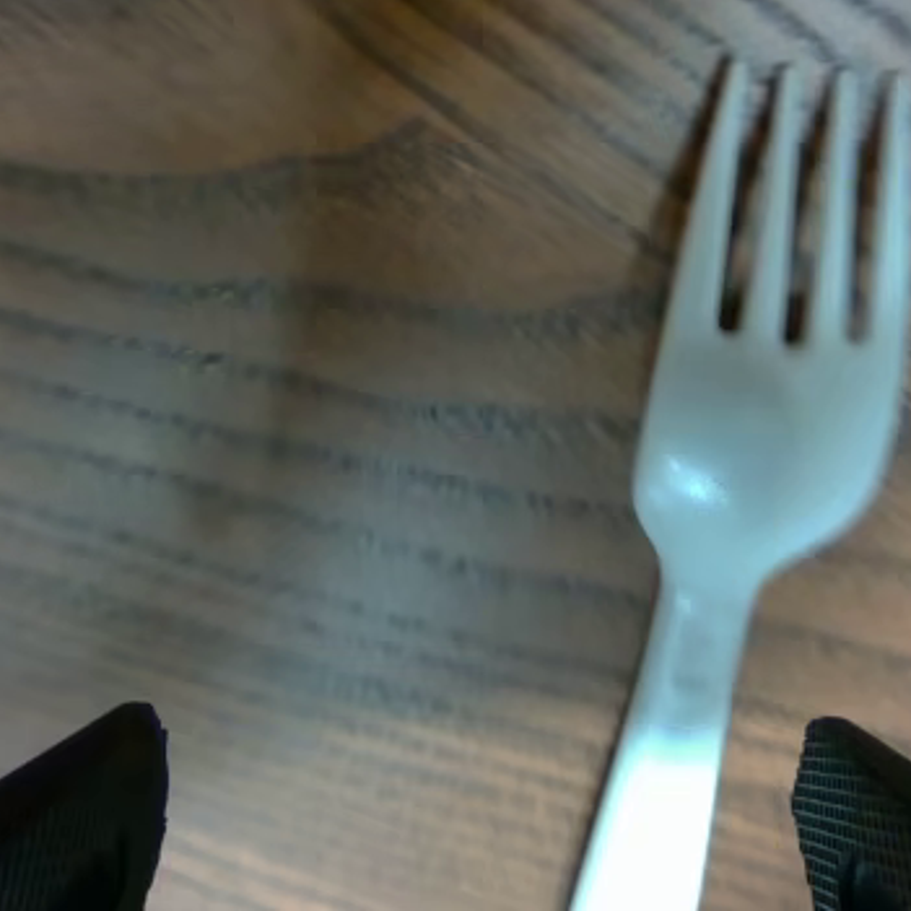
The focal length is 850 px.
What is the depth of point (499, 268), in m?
0.088
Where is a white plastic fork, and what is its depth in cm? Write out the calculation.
Position in the image: (774, 408)
Endpoints: (636, 473), (858, 518)
Apparent size = sqrt((858 - 636)^2 + (518 - 473)^2) = 227 px
Real size ≈ 2.4 cm
Depth = focal length * real size / apparent size = 850 * 2.4 / 227 = 9.0 cm
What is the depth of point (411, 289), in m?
0.089
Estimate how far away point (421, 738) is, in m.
0.126
